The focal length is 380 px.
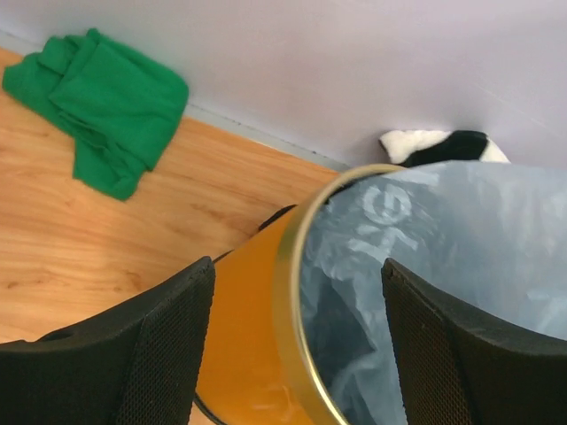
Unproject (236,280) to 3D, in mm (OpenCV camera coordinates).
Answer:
(-37, 54, 305)

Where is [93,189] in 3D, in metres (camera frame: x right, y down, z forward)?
(-0.220, -0.026, 0.451)

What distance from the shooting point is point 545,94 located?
1.630 feet

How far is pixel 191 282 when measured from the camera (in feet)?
0.39

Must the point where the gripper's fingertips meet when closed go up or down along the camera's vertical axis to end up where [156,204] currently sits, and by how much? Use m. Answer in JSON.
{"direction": "up", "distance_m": 0.029}

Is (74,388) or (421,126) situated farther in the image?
(421,126)

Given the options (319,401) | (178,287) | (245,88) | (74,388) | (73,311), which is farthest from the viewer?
(245,88)

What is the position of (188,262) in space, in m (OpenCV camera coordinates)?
(-0.117, 0.062, 0.474)

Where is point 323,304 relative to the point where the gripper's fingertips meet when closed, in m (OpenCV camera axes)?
(0.023, 0.044, 0.116)

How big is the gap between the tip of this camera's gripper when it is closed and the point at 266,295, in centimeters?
11.9

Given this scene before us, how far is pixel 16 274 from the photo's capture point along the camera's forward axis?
0.39 metres

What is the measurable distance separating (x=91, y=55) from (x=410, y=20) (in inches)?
14.49

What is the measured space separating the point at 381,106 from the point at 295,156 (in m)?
0.15

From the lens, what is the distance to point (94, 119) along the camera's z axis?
17.48 inches

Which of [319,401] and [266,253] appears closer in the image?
[319,401]

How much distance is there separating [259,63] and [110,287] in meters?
0.32

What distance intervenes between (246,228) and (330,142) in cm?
21.4

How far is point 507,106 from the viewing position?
0.52m

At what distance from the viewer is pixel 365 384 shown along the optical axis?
0.25m

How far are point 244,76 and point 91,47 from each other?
0.18 m

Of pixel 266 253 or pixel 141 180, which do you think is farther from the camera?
pixel 141 180

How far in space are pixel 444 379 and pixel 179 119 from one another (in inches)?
19.43

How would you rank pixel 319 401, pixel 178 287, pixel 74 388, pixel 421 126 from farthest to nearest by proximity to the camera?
1. pixel 421 126
2. pixel 319 401
3. pixel 178 287
4. pixel 74 388

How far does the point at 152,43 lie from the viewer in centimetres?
47.7

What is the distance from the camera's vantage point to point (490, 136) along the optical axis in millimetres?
582

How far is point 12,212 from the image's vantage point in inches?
15.96

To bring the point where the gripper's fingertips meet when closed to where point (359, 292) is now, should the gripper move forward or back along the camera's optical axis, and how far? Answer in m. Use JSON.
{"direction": "forward", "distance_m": 0.111}
